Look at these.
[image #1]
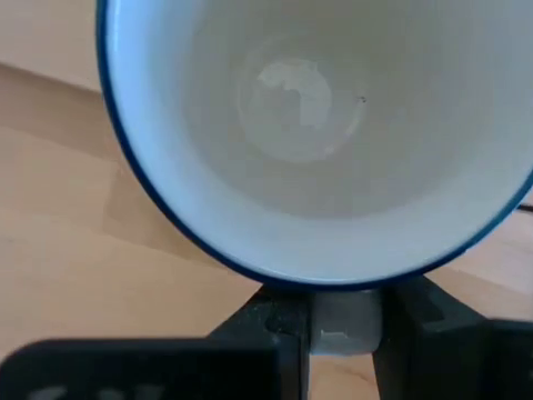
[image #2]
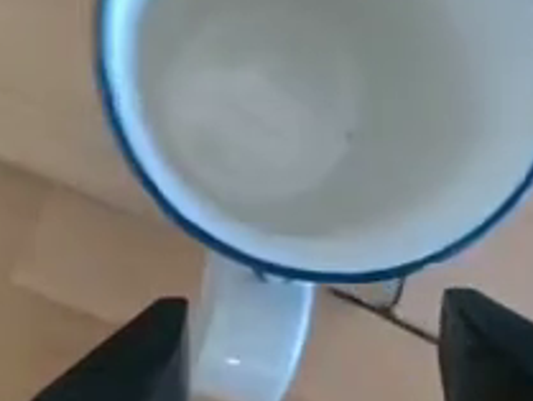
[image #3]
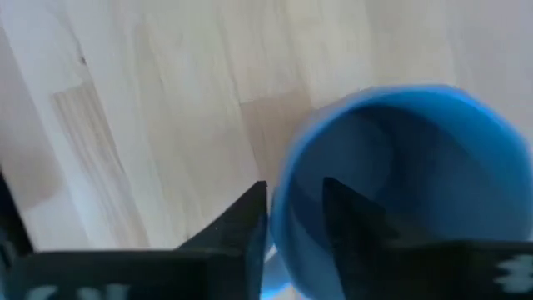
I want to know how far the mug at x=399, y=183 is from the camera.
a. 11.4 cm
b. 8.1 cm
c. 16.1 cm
c. 16.1 cm
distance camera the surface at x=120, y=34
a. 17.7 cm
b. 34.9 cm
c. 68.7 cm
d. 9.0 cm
a. 17.7 cm
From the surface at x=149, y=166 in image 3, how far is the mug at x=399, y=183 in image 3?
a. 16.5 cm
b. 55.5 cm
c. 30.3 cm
a. 16.5 cm
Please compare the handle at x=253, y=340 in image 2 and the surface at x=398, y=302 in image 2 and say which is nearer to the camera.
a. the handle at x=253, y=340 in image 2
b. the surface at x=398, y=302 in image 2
a. the handle at x=253, y=340 in image 2
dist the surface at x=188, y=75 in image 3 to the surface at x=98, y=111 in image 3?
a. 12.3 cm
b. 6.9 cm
b. 6.9 cm
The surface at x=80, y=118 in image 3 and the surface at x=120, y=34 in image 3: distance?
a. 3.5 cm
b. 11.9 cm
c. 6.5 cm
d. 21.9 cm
c. 6.5 cm
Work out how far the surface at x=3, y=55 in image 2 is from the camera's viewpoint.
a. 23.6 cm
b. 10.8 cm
a. 23.6 cm
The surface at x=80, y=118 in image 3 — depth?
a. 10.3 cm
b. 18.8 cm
b. 18.8 cm
